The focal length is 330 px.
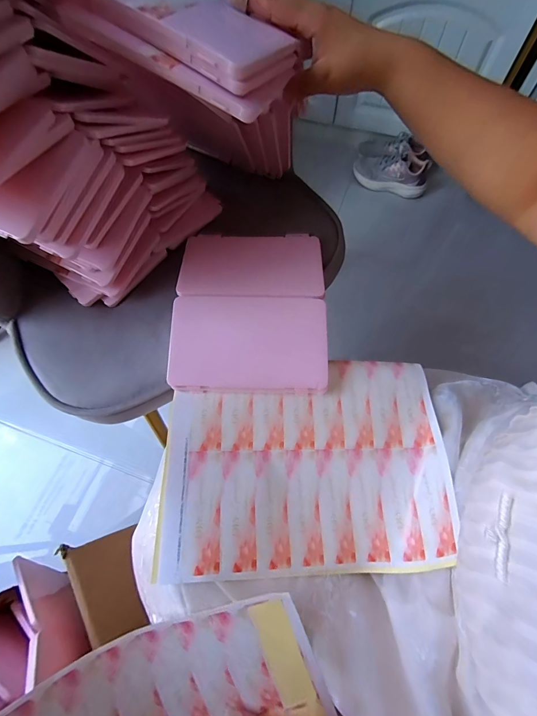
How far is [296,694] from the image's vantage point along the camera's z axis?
0.962ft

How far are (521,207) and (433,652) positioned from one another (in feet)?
1.310

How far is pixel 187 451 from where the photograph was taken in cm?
34.1

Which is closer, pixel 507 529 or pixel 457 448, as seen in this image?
pixel 507 529

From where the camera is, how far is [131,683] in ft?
0.945

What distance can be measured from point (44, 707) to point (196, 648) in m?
0.121

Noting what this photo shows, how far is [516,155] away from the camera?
0.960 feet

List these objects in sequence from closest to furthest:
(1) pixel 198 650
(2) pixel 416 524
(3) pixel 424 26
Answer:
(1) pixel 198 650
(2) pixel 416 524
(3) pixel 424 26

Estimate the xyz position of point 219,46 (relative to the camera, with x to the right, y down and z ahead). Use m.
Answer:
(-0.047, -0.301, 0.310)

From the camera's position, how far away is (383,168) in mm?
1120

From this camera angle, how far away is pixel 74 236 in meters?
0.311

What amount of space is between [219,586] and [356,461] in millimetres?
181

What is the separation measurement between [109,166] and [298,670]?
0.495 m

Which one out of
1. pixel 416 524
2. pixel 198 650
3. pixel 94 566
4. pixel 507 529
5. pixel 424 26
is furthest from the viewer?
pixel 424 26

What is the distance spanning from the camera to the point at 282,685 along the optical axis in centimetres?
29.2

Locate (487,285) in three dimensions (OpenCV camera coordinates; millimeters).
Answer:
(829, -277, 1239)

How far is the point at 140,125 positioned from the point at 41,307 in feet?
0.782

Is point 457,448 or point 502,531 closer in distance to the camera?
point 502,531

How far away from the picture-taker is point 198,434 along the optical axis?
0.349 m

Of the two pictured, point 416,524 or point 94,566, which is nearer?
point 416,524

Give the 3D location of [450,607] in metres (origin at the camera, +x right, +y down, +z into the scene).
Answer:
(0.153, 0.211, 0.279)

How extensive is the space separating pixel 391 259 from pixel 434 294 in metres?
0.231

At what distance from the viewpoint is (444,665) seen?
266 millimetres
